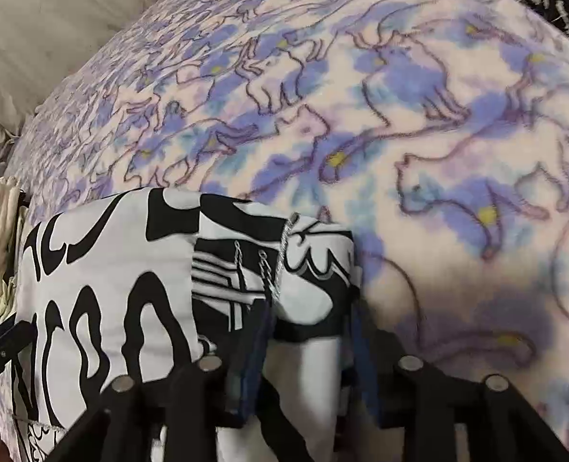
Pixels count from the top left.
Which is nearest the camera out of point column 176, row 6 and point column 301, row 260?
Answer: point column 301, row 260
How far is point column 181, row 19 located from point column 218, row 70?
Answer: Estimated: 31.9 cm.
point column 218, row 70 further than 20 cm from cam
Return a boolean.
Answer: true
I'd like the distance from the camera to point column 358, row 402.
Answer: About 11.3 cm from the camera.
